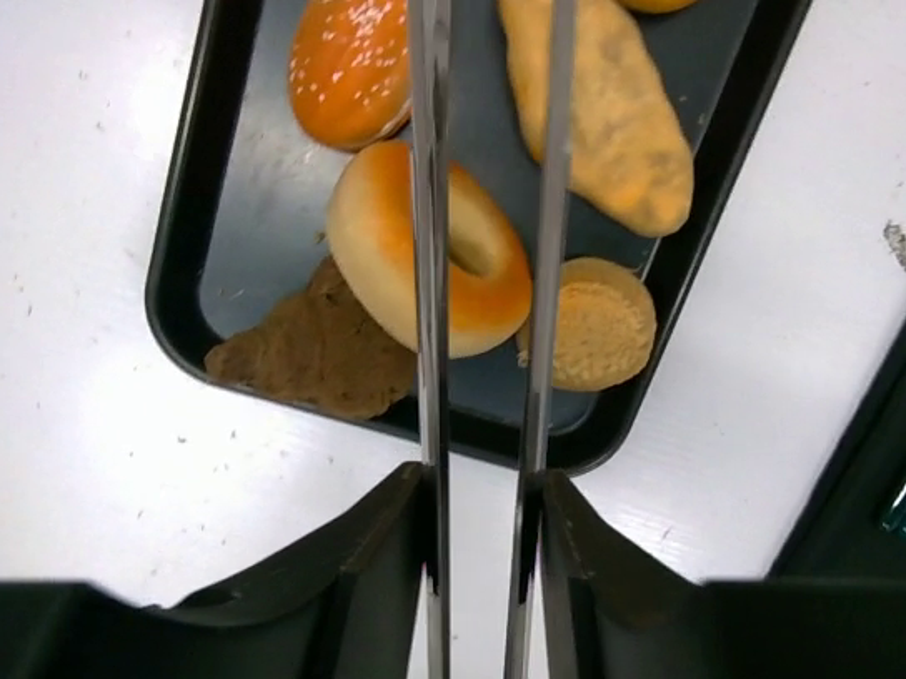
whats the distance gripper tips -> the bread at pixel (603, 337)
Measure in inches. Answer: 6.8 inches
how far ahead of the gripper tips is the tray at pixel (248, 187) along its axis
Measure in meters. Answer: 0.186 meters
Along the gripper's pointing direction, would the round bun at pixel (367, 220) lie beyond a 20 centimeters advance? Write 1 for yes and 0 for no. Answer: 0
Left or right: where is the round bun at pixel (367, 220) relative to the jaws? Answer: left
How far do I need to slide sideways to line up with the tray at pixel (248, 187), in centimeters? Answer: left 11.5 centimeters
